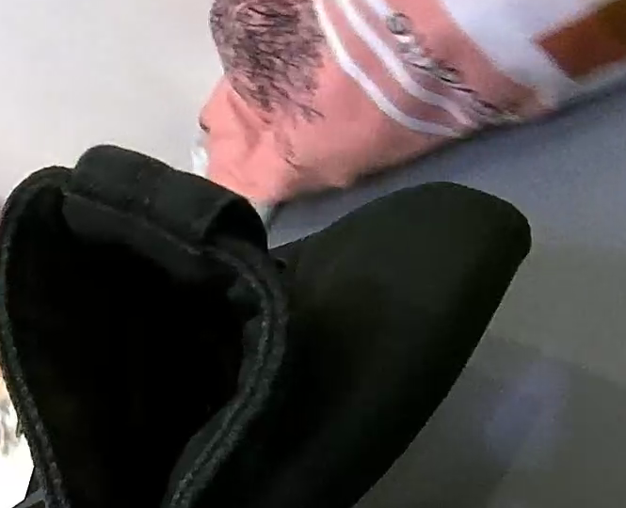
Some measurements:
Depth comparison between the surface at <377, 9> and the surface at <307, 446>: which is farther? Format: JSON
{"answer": "surface at <377, 9>"}
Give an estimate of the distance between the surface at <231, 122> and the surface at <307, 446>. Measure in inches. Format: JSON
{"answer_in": 16.7}
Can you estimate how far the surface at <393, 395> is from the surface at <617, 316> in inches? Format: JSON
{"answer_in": 5.1}
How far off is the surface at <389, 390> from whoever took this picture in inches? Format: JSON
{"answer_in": 3.4}
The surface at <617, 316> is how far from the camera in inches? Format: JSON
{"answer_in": 7.0}
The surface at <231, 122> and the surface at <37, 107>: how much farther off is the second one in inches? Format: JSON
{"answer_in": 9.7}
